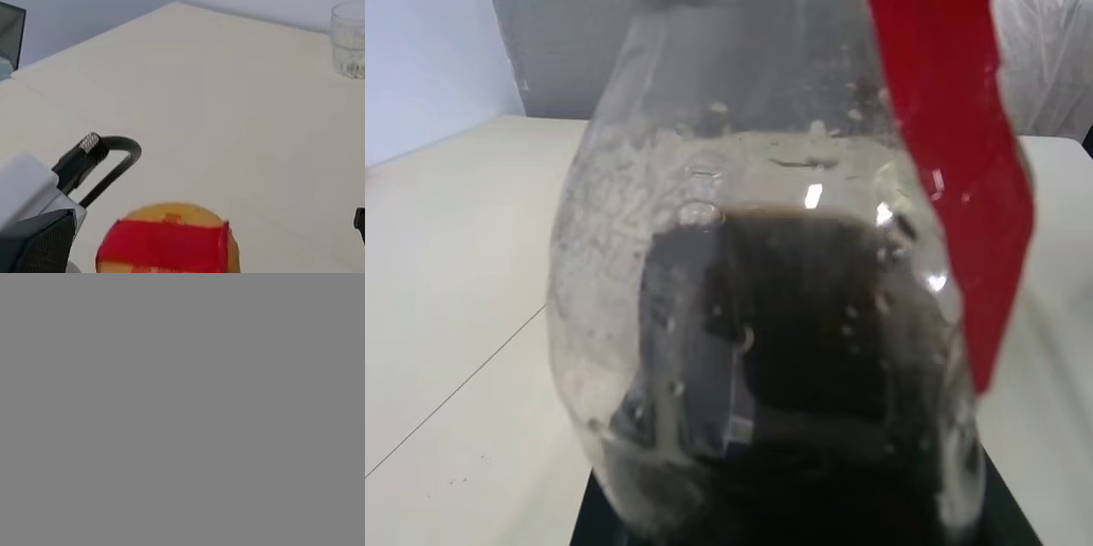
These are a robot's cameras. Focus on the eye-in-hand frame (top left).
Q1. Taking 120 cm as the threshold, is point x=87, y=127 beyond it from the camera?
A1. no

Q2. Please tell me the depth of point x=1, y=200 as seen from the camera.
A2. 12.4 cm

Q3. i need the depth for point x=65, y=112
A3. 60.4 cm

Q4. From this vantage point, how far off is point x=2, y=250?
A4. 7.1 cm

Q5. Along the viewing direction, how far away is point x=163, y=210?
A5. 9.5 cm

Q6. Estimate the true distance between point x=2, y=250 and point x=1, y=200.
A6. 5.8 cm

